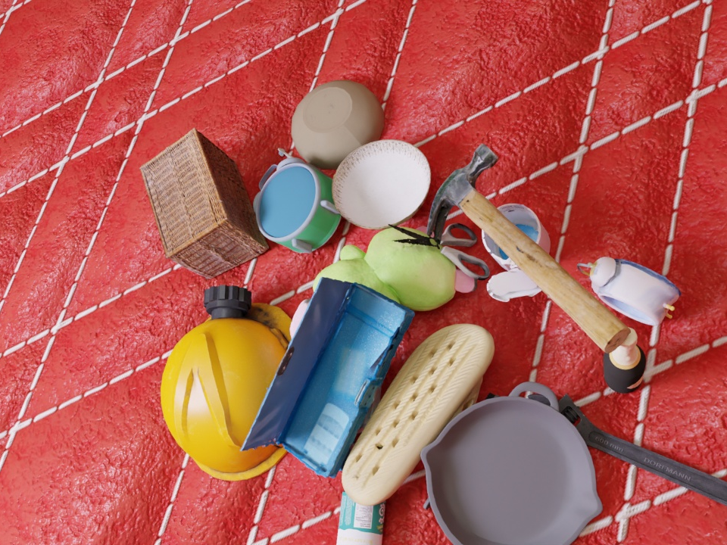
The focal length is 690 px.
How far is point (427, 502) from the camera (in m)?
0.863
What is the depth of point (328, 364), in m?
0.775
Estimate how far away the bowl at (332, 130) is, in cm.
108.1
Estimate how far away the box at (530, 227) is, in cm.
87.0
